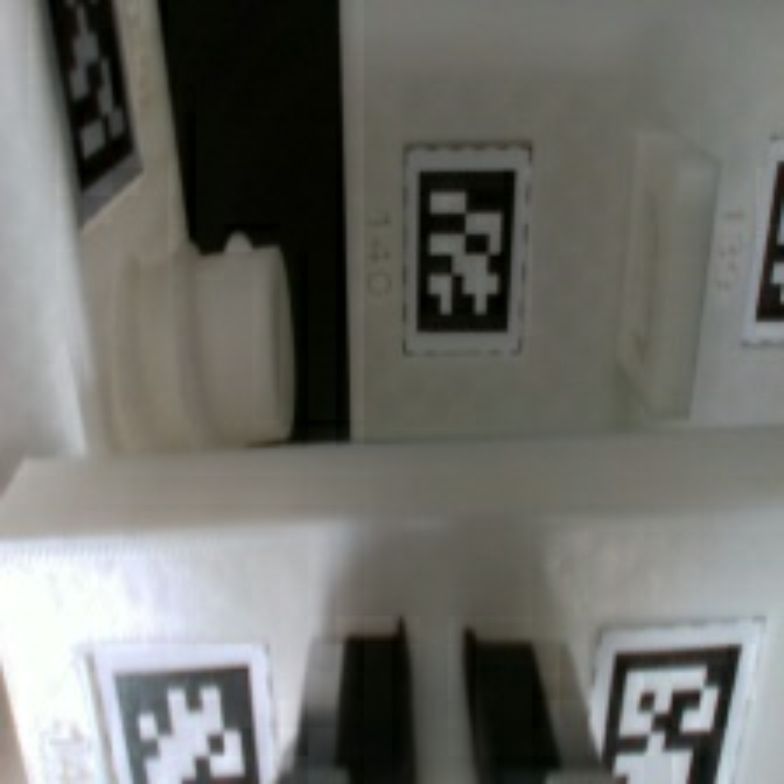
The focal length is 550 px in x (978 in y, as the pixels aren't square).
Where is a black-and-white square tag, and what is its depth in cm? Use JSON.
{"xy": [467, 208], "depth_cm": 11.3}
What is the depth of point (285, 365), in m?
0.10
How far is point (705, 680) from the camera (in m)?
0.08
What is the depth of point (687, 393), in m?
0.10
